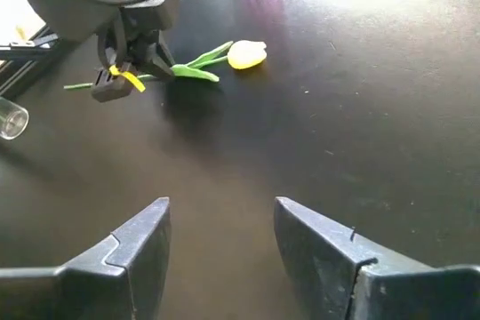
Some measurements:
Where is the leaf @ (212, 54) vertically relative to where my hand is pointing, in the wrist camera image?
5.3 cm up

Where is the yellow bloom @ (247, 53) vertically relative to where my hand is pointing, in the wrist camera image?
5.4 cm up

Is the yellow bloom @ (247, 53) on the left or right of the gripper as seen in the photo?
right

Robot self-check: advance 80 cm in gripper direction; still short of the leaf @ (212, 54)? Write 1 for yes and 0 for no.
0

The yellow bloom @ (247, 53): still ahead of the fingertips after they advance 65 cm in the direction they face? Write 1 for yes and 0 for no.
0

